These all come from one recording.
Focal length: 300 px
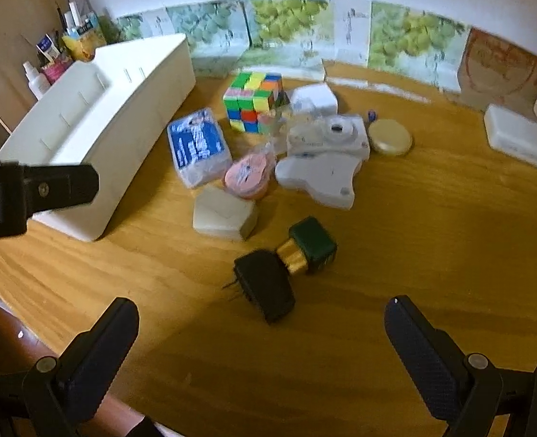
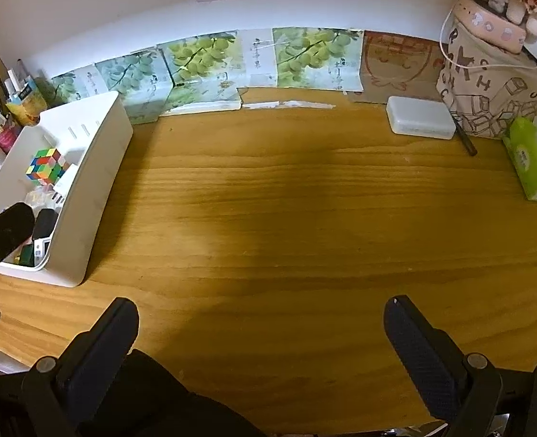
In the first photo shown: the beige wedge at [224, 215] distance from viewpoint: 266 mm
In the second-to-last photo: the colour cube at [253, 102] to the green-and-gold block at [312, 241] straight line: 169 mm
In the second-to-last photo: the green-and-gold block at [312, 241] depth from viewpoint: 230 mm
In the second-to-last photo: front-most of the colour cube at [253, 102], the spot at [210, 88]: the colour cube at [253, 102]
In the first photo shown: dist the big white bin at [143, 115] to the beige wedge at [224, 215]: 173 mm
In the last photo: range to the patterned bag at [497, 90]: 314 mm
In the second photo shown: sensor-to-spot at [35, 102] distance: 465 mm
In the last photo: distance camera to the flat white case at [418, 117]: 393 mm
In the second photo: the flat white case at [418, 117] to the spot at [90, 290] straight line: 531 mm
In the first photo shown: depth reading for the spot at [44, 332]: 247 mm
